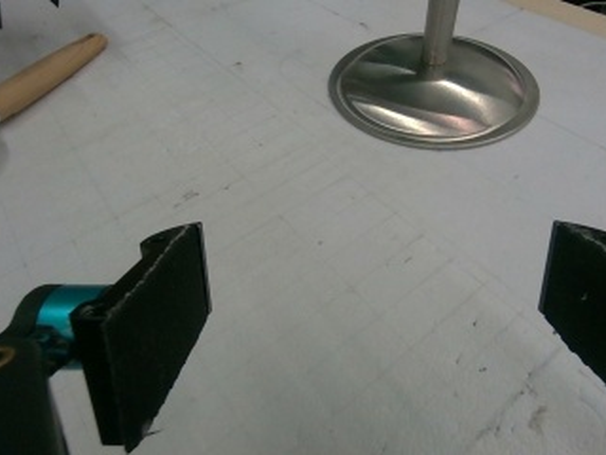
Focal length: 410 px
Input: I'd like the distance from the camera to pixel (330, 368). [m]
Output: ~0.167 m
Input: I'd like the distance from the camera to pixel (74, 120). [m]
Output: ~0.301 m
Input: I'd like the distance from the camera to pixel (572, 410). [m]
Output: ~0.146 m
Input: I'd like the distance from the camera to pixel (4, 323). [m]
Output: ~0.197 m
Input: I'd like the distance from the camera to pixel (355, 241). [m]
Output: ~0.207 m
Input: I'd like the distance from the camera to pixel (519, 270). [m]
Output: ~0.187 m
